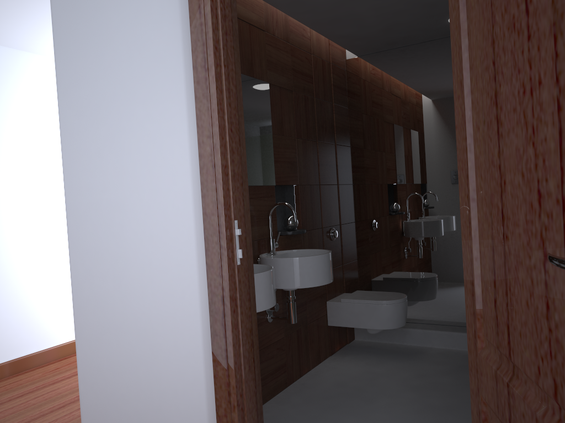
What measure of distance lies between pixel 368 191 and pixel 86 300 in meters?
2.66

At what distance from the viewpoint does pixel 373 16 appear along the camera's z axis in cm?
316

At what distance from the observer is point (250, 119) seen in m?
2.83

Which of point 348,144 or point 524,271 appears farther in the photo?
point 348,144

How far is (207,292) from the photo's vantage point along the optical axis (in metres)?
1.58

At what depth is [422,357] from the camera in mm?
3461

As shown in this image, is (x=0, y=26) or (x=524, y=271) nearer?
(x=524, y=271)

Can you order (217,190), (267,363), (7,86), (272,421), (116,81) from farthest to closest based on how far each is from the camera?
(7,86) → (267,363) → (272,421) → (116,81) → (217,190)

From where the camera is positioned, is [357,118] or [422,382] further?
[357,118]

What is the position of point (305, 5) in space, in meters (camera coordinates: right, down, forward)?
(0.14, -1.22, 2.91)

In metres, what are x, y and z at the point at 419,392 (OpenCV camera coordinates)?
(0.80, 1.06, 2.87)

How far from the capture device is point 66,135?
6.20 feet

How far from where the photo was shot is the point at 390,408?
268cm

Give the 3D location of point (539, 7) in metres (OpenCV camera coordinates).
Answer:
(0.35, -0.28, 0.66)

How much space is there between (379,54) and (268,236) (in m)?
1.92

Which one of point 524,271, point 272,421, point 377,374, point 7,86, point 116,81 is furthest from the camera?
point 7,86

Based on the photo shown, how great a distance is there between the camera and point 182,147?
1597mm

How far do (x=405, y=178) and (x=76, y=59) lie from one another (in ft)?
8.88

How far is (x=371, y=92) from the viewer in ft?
13.1

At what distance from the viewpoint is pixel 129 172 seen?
1725mm

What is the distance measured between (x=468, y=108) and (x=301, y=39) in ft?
8.62

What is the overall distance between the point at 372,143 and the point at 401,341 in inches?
62.8

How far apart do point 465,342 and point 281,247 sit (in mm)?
1599
